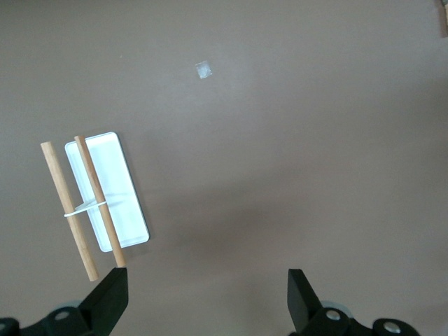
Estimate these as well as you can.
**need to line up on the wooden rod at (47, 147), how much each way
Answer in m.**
left 0.269m, then up 0.076m

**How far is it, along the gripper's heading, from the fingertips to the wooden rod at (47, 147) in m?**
about 0.262m

